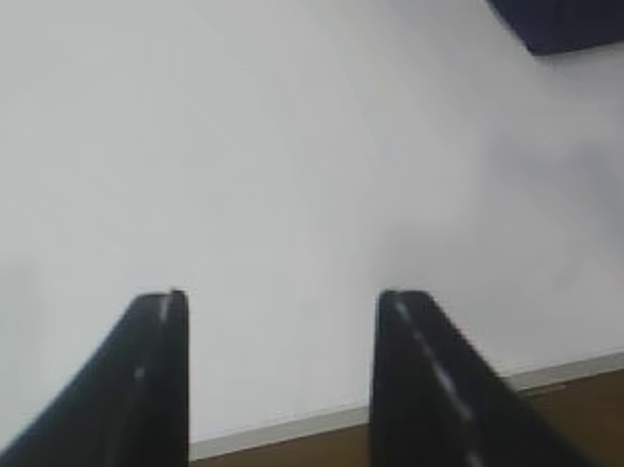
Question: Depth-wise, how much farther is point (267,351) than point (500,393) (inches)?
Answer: 10.8

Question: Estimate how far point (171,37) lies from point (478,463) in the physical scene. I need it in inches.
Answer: 15.0

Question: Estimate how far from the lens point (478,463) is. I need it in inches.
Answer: 3.3

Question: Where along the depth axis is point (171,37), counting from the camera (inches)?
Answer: 17.4

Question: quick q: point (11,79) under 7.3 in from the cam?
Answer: no

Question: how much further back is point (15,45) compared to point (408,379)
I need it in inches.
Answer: 13.5

